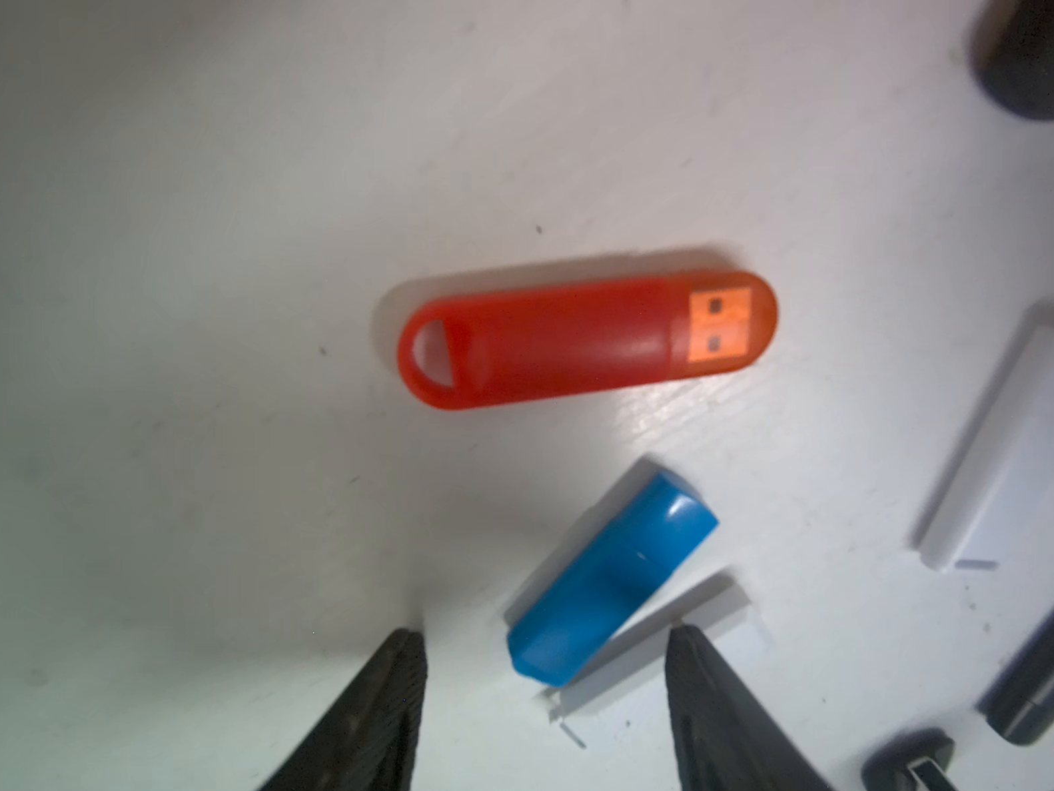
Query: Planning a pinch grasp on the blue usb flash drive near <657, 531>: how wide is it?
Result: 1.7 centimetres
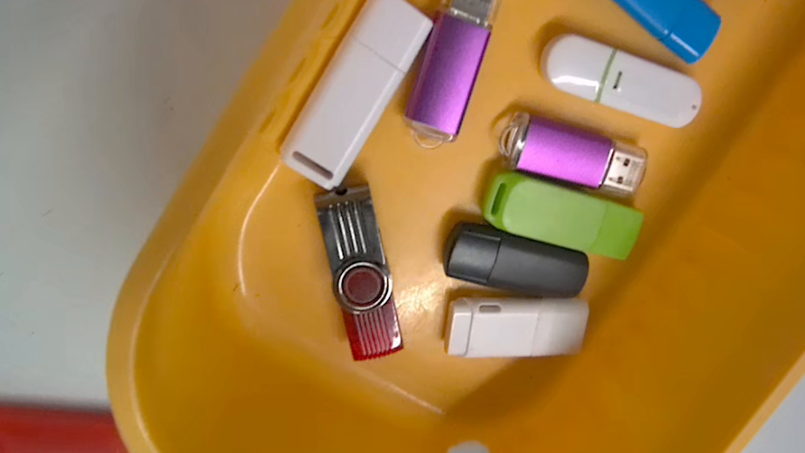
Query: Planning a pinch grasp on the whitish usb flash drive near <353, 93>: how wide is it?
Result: 1.9 centimetres
